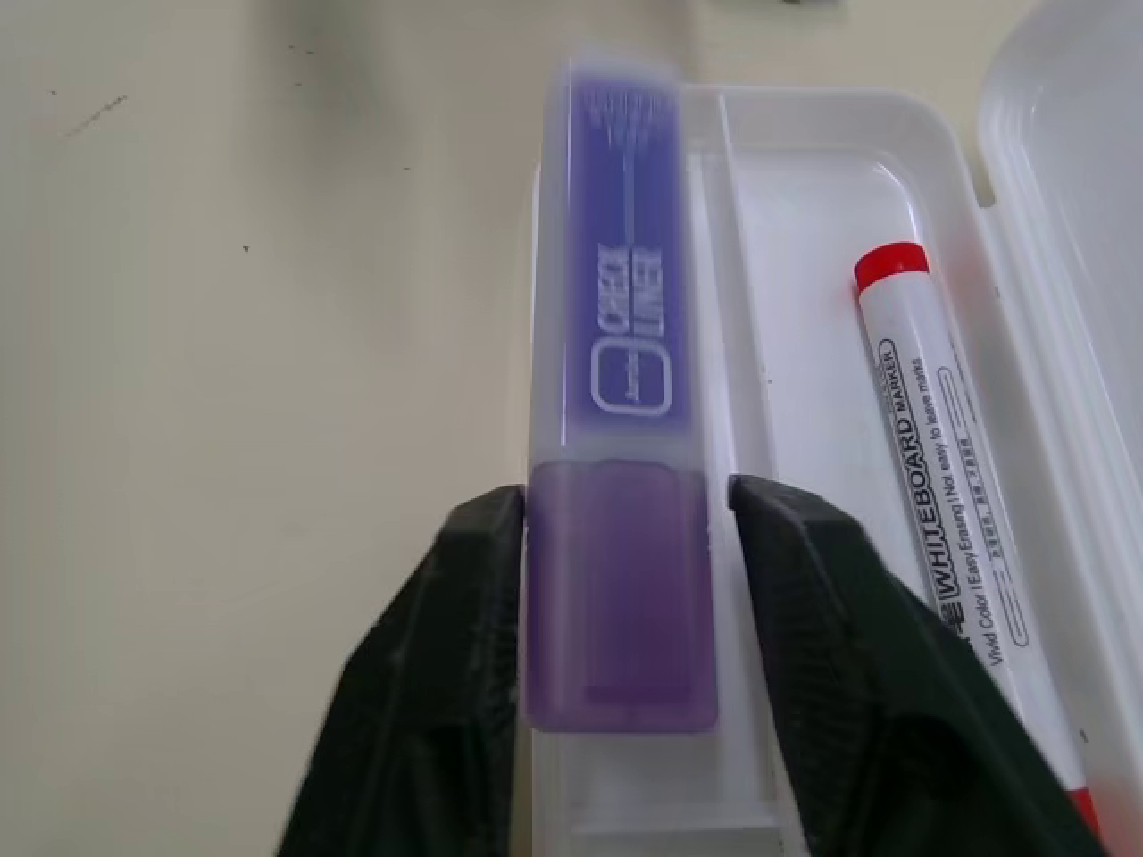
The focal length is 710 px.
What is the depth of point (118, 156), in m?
0.156
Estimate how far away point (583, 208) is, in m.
0.112
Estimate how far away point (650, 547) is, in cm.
9.6
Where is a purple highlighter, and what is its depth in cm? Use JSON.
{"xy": [620, 632], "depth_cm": 9.2}
